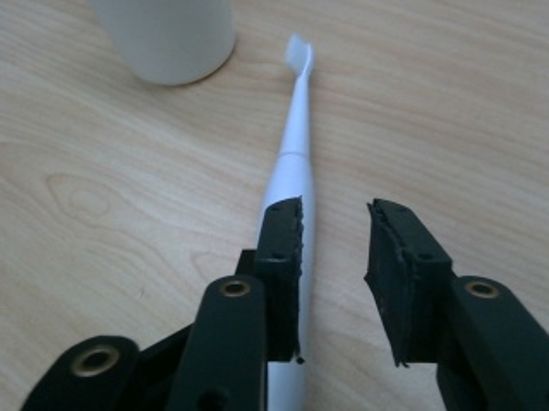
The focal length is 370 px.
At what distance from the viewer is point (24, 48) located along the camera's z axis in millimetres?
263

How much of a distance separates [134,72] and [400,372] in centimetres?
21.0

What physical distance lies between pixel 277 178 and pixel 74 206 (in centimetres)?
10.4

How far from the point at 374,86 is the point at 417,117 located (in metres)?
0.032

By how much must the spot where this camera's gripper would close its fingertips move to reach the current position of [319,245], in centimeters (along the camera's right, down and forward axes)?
(0.3, 1.2, 5.4)

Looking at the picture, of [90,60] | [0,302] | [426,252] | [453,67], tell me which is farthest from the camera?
[90,60]

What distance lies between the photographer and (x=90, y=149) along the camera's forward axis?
0.212m

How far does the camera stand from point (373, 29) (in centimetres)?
22.9

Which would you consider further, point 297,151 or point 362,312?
point 297,151

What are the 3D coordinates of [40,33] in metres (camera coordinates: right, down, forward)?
(-0.161, -0.120, 0.270)

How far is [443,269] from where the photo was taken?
0.071m

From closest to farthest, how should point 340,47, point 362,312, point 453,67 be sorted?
point 362,312, point 453,67, point 340,47

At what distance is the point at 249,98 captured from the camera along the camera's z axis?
21.4cm

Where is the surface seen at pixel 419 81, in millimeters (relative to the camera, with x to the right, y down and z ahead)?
(82, -70, 204)

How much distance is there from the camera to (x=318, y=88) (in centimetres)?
21.1

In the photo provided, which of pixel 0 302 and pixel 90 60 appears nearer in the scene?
pixel 0 302

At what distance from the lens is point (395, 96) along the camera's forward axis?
0.201 m

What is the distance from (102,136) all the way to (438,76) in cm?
19.2

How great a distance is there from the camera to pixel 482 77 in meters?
0.199

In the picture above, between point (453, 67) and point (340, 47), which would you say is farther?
point (340, 47)

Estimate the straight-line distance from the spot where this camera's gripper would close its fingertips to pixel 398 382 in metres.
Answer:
0.070

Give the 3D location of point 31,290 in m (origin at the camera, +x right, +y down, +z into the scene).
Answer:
(-0.109, 0.038, 0.176)

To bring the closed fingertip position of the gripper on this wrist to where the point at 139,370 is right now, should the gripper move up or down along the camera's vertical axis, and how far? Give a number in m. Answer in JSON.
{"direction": "down", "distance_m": 0.020}

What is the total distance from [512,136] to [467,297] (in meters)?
0.150

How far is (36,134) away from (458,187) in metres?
0.231

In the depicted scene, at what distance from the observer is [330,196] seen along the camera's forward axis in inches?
6.95

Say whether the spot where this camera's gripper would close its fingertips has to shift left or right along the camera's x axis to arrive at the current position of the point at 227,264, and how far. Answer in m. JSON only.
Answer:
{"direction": "left", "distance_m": 0.038}
